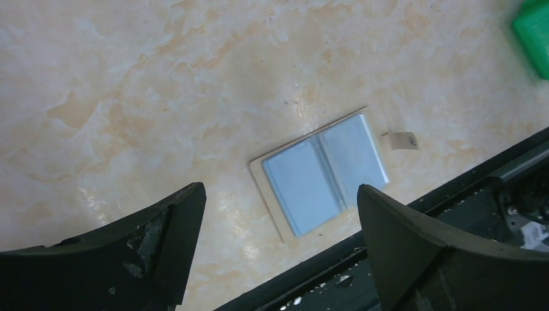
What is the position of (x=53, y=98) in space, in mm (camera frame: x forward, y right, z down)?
(250, -204, -51)

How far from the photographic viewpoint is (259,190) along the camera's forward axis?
12.08 inches

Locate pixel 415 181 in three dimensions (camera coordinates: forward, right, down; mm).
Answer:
(359, 176, 34)

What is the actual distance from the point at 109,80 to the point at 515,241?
0.56m

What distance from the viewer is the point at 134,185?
273 millimetres

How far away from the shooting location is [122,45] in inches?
10.30

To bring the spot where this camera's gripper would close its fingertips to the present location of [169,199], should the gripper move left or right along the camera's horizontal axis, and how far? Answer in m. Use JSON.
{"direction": "left", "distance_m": 0.046}

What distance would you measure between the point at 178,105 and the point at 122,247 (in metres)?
0.23

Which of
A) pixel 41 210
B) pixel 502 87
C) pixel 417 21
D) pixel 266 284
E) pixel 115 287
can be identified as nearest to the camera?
pixel 115 287

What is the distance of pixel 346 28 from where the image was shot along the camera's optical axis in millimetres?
319

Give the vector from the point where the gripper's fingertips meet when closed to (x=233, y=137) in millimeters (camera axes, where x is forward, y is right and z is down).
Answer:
(146, -48, -39)

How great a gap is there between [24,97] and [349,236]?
0.36 meters

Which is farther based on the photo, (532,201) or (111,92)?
(532,201)

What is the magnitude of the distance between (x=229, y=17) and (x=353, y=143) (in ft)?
0.63

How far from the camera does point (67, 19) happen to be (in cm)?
24.9

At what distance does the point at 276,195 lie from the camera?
30.8cm

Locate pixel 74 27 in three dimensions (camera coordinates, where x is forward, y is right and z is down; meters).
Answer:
(0.251, -0.185, -0.116)

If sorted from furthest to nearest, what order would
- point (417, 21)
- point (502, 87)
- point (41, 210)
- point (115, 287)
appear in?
point (502, 87)
point (417, 21)
point (41, 210)
point (115, 287)

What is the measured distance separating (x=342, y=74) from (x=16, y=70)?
313mm

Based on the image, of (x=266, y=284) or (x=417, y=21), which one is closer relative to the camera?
(x=266, y=284)

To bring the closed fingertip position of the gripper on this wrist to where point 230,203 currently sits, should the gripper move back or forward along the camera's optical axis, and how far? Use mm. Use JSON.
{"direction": "forward", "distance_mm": 150}

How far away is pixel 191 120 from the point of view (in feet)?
0.93

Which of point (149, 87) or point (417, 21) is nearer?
point (149, 87)

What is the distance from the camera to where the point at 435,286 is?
2.86 inches

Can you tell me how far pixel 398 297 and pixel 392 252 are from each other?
15 mm

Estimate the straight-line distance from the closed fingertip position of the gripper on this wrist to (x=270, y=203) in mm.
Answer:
164

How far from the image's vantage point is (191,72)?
28.0cm
